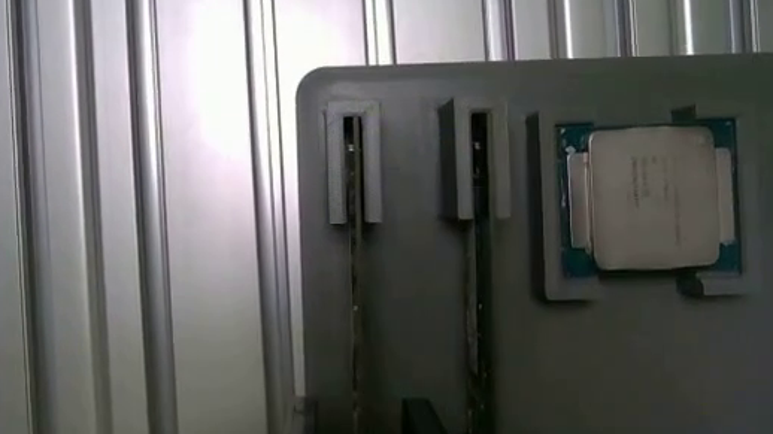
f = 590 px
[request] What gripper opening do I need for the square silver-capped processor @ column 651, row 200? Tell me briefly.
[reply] That'd be about 39 mm.
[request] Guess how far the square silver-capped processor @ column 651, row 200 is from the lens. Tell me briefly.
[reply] Depth: 172 mm.
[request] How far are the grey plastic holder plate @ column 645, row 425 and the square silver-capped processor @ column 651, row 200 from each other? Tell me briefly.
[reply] Straight line: 73 mm.
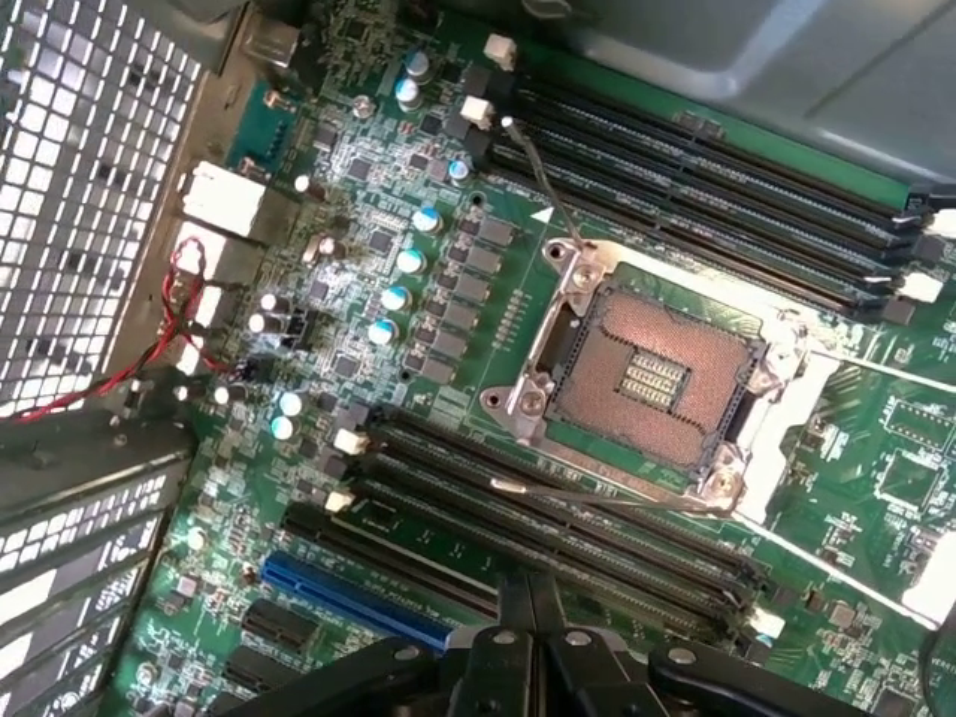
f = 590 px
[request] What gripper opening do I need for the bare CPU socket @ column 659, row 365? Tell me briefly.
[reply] That'd be about 59 mm.
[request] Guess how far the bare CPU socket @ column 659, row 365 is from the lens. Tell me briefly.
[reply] Depth: 202 mm.
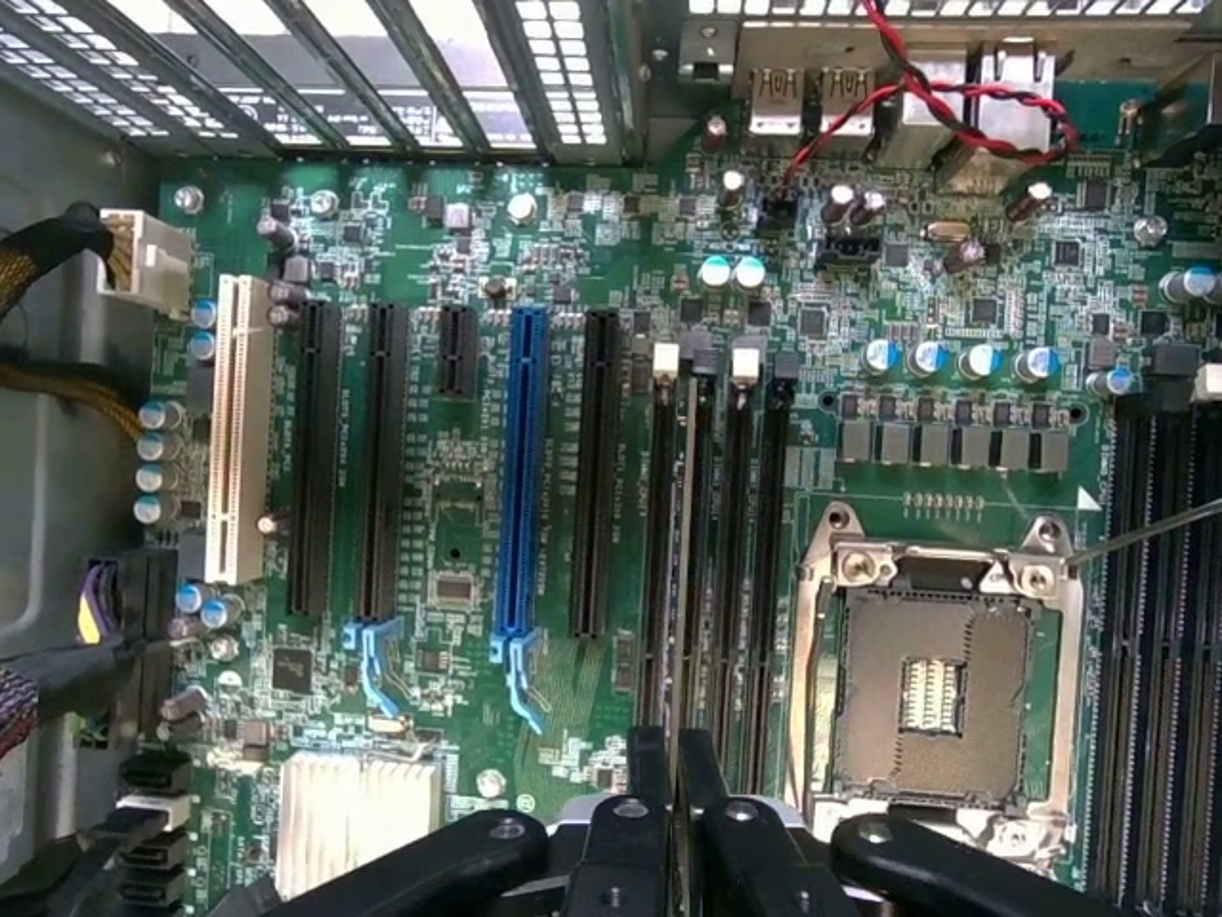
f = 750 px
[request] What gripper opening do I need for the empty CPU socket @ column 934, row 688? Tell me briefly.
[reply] That'd be about 47 mm.
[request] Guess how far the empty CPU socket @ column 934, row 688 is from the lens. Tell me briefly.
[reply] Depth: 206 mm.
